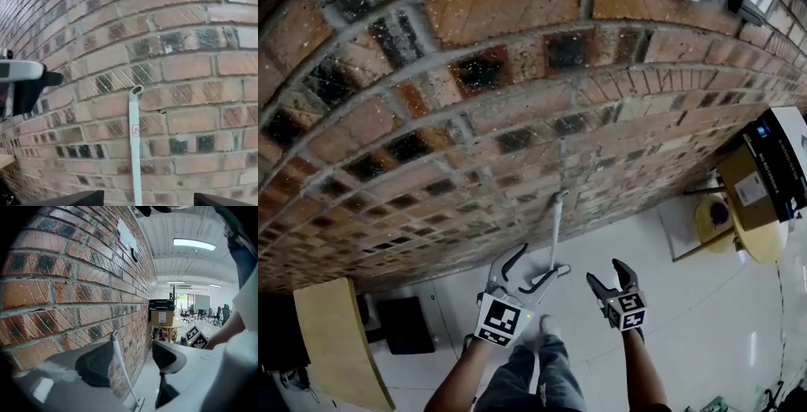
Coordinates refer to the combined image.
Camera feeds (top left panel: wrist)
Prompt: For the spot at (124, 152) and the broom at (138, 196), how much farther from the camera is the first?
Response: around 7.1cm

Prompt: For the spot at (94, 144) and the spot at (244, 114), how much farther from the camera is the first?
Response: around 14.3cm

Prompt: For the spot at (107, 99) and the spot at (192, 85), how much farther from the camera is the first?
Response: around 7.4cm

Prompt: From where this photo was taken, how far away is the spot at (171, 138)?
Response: around 26.6cm

